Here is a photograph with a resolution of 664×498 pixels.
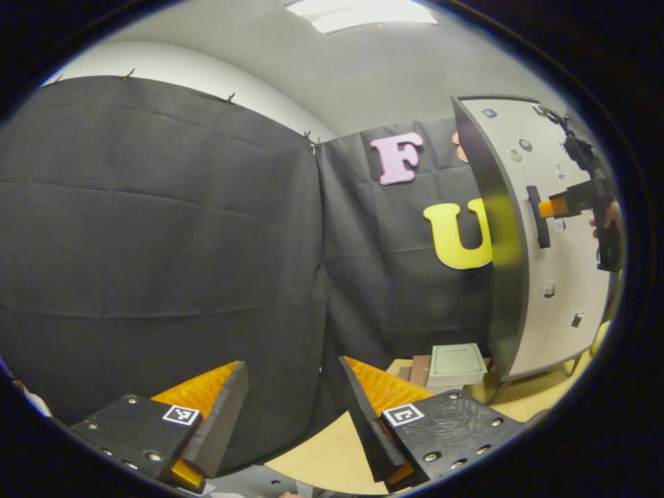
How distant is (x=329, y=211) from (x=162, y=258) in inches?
34.08

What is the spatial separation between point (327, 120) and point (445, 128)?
1999 millimetres

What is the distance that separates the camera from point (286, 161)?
1.073 metres

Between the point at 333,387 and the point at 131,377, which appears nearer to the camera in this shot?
the point at 131,377

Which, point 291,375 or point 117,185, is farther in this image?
point 291,375

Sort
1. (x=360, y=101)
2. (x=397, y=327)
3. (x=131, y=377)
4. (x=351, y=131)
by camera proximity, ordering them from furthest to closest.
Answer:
1. (x=351, y=131)
2. (x=360, y=101)
3. (x=397, y=327)
4. (x=131, y=377)

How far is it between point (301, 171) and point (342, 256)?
1.873ft

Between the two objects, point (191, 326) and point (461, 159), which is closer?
point (191, 326)

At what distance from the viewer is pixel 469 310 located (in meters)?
0.785

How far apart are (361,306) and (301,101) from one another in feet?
8.218

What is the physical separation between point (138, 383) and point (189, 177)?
0.755m

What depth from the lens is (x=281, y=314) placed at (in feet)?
2.728

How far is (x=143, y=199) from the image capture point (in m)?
0.437

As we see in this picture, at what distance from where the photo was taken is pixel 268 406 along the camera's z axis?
2.156 ft

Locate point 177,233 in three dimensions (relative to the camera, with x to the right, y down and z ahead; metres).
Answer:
(-0.445, -0.054, 0.527)

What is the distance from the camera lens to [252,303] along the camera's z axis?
0.724 metres

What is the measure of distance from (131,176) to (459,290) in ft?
4.169

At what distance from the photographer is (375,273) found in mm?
1023

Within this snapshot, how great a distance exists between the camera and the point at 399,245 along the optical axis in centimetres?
99.5

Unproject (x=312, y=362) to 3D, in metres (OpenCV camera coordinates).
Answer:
(-0.068, 0.616, 0.927)

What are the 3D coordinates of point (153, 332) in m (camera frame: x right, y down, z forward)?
(-0.461, 0.257, 0.402)

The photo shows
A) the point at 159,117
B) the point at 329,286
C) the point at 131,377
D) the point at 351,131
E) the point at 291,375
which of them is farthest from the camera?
the point at 351,131

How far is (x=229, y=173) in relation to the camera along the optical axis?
2.420 feet
